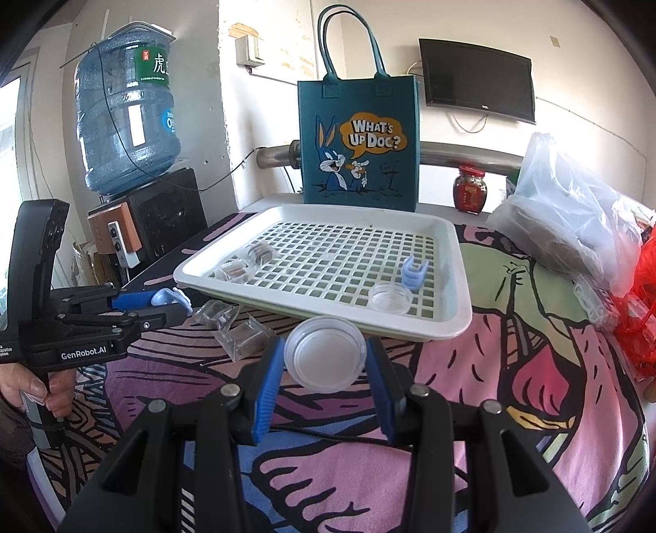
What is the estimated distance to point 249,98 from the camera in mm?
525

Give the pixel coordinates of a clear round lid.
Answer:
(324,357)

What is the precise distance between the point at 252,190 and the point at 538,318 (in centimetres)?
67.3

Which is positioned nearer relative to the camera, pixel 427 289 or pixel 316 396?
pixel 316 396

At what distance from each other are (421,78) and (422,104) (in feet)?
0.589

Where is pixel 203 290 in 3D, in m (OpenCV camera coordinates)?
(-0.123, 0.013, 0.234)

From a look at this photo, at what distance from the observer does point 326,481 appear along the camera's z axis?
0.363 ft

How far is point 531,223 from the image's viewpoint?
290 mm

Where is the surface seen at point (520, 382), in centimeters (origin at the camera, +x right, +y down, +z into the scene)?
(15.7, 8.5, 14.3)

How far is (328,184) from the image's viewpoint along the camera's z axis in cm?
53.2

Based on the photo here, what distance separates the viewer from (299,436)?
5.45 inches

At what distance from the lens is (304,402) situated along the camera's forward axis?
0.161 m

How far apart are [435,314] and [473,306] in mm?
56

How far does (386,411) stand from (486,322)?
7.53 inches

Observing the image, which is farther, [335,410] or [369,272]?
[369,272]

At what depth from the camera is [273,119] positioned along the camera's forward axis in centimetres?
65.2

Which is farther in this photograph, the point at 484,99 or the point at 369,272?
the point at 484,99

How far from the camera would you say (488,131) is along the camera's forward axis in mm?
1122
